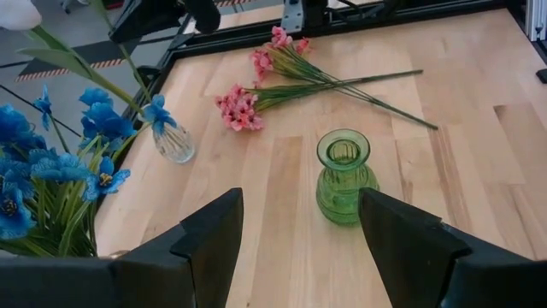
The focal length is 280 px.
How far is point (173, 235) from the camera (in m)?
0.07
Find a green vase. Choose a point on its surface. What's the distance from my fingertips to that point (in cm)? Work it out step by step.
Where the fingertips would meet: pixel (301, 205), depth ≈ 11.0 cm
Green vase: pixel (344, 174), depth ≈ 28.1 cm
Ahead = object depth − fingertip depth = 28.1 − 11.0 = 17.1 cm
Right of the fingertips ≈ 5.9 cm
Down from the fingertips ≈ -0.1 cm
Total distance = √(ahead² + right² + down²) = √(17.1² + 5.9² + (-0.1)²) = 18.1 cm
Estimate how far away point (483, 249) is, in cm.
6.0
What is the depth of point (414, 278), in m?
0.07
